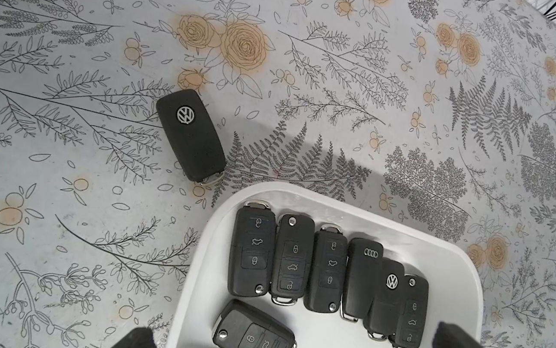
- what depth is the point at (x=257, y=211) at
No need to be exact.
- It's about 9 inches away.
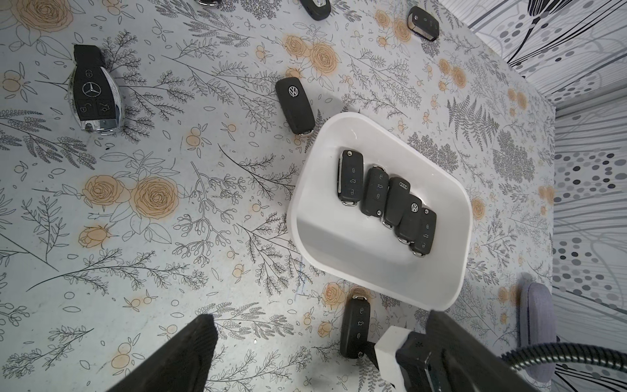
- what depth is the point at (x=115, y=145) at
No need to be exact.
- It's about 8 inches away.
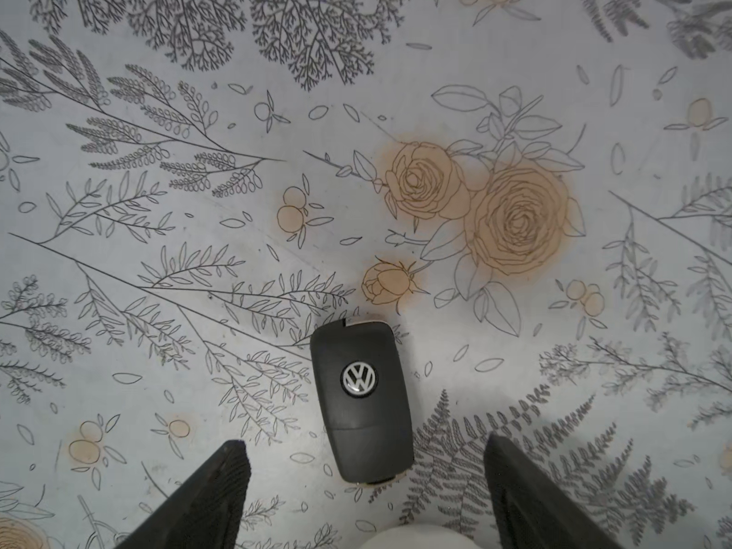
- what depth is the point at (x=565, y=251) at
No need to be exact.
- It's about 5 inches away.
